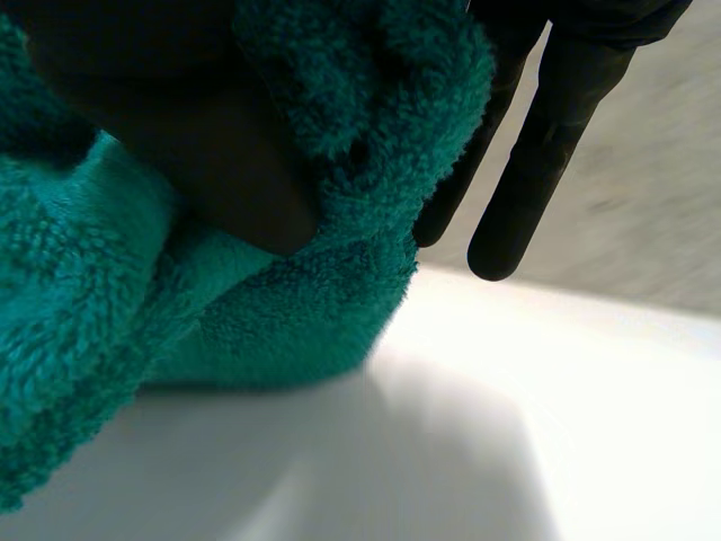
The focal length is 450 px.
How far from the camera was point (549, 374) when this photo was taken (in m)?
0.281

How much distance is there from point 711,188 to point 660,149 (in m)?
0.070

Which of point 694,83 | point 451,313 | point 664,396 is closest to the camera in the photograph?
point 664,396

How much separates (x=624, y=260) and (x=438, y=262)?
0.715 feet

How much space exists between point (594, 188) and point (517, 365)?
1.062ft

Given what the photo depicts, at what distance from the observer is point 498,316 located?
15.40 inches

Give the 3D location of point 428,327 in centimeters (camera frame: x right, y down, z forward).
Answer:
(5.4, 4.6, 33.5)

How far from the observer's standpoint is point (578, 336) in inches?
14.40

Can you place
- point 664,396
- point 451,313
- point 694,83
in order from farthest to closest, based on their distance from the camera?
1. point 694,83
2. point 451,313
3. point 664,396

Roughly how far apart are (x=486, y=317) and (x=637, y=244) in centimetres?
26.5

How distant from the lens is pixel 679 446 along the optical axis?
8.57 inches

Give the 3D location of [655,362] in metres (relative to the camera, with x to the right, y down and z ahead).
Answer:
(0.225, 0.072, 0.331)

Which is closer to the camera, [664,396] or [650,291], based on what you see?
[664,396]

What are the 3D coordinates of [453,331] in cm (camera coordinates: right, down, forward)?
(7.2, 4.9, 33.2)

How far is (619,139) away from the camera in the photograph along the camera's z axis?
49.7cm

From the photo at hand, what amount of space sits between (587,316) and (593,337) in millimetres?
77

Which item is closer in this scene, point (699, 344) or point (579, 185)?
point (699, 344)

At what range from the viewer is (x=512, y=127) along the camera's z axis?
1.697 feet

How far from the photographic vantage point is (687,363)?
1.110 ft

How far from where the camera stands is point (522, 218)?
0.128m

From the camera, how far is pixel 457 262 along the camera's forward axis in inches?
22.35

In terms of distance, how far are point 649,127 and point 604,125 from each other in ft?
0.152
